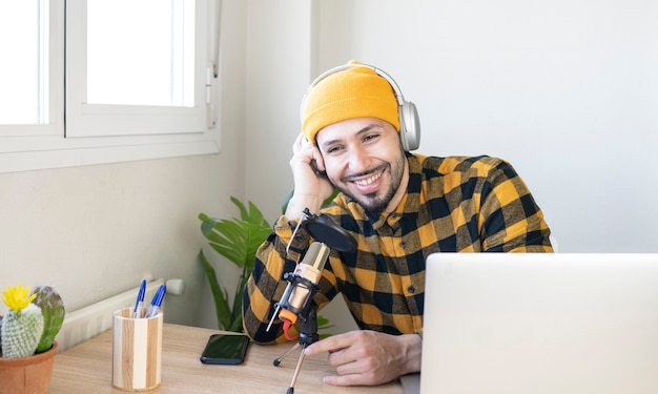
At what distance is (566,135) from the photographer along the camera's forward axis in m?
2.25

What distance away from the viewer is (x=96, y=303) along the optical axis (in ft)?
5.36

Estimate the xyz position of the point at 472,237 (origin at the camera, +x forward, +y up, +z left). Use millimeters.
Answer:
(1604, -96, -336)

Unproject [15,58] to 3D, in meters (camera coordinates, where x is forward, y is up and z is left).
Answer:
(1.43, 0.29, 0.66)

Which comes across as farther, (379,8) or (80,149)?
(379,8)

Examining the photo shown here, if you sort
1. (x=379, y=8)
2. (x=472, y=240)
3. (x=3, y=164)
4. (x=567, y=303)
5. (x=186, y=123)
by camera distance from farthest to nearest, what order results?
(x=379, y=8), (x=186, y=123), (x=472, y=240), (x=3, y=164), (x=567, y=303)

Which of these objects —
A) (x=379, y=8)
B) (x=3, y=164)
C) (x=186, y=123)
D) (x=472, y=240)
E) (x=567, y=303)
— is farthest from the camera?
(x=379, y=8)

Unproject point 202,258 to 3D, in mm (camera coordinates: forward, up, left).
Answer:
(2135, -193, 395)

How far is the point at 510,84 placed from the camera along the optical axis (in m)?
2.29

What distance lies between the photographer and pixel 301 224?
1.27 m

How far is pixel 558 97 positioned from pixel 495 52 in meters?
0.26

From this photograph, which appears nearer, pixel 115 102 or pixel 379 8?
pixel 115 102

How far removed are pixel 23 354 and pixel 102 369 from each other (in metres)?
0.26

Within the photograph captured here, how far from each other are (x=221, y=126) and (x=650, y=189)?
1403mm

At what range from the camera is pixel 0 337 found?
3.65ft

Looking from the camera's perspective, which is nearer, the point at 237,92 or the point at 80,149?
the point at 80,149

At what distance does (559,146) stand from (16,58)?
1.65 metres

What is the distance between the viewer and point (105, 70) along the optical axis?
5.64 ft

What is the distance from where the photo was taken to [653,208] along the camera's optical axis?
2189mm

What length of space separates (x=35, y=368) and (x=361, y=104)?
2.83 ft

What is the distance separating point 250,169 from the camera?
97.7 inches

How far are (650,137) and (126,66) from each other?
161 centimetres

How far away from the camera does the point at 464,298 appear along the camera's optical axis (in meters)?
0.93
